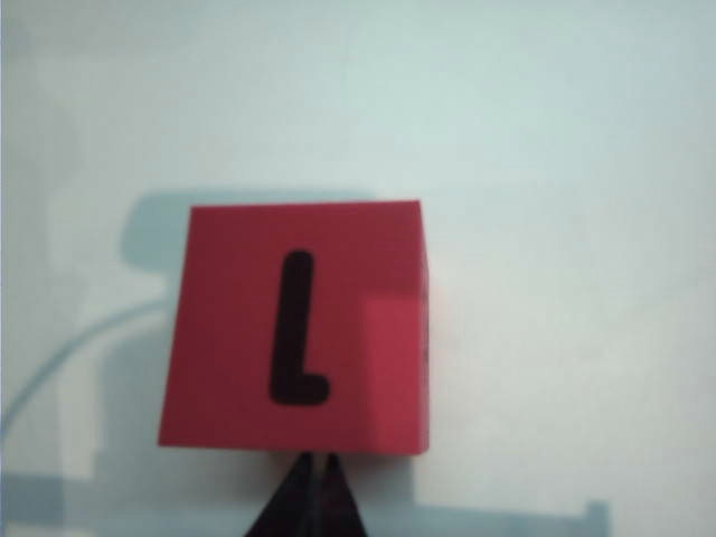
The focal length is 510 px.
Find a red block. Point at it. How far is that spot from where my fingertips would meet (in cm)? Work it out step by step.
Where the fingertips would meet: at (317, 473), depth ~ 9.5 cm
Red block: at (299, 352), depth ~ 8.9 cm
Forward = object depth - fingertip depth = 8.9 - 9.5 = -0.6 cm
Right of the fingertips ~ -0.3 cm
Down from the fingertips ~ -2.3 cm
Straight-line distance = sqrt(forward**2 + right**2 + down**2) = sqrt((-0.6)**2 + (-0.3)**2 + (-2.3)**2) = 2.4 cm
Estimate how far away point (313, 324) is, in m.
0.089
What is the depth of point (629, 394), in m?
0.139
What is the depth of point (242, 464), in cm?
15.5
